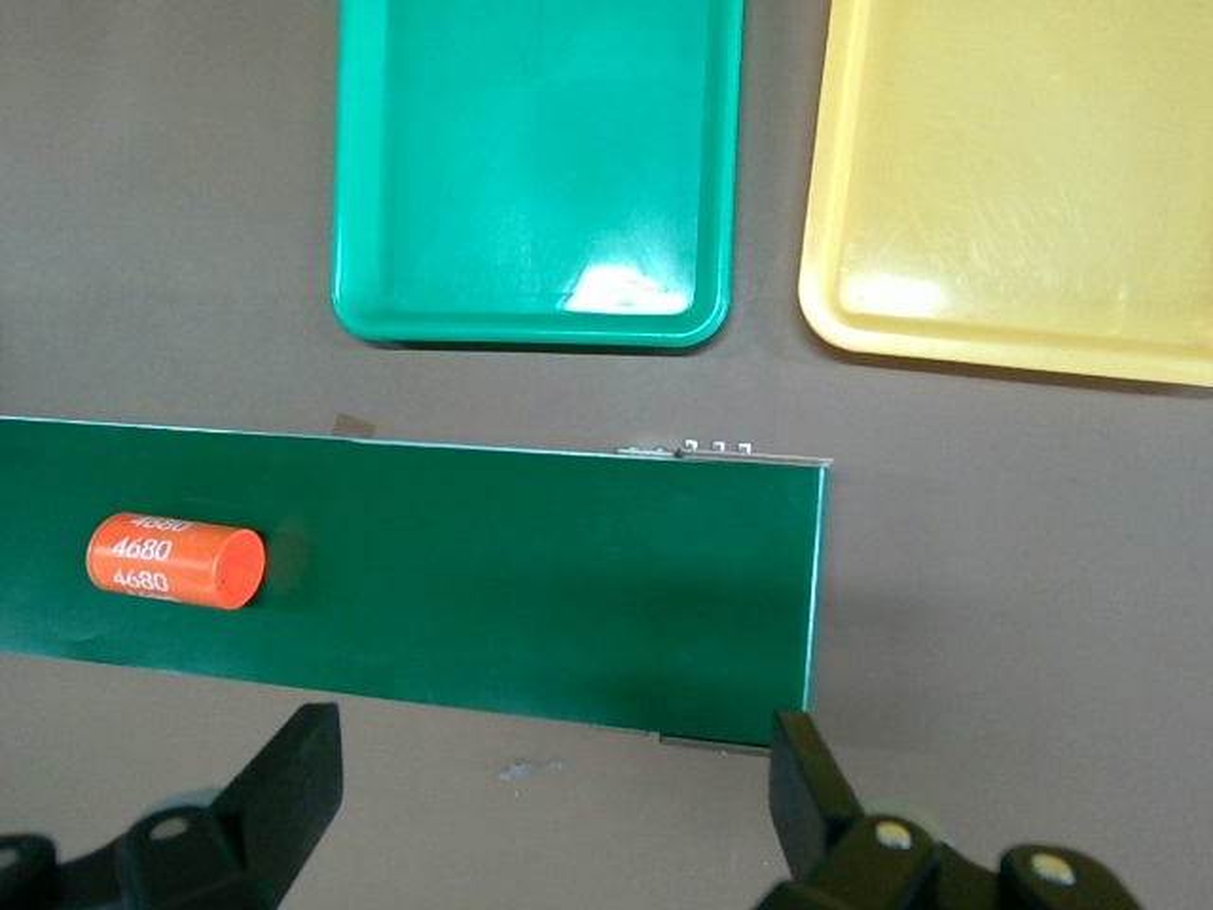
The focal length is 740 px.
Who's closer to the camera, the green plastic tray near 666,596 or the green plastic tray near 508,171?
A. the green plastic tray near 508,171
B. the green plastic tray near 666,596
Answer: B.
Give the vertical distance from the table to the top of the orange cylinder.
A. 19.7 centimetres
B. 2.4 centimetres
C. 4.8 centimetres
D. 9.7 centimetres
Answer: D.
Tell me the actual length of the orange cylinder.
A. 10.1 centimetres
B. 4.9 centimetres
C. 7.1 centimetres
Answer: A.
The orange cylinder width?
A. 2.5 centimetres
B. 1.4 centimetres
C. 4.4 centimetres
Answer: C.
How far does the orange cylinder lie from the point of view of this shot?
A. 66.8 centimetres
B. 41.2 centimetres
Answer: B.
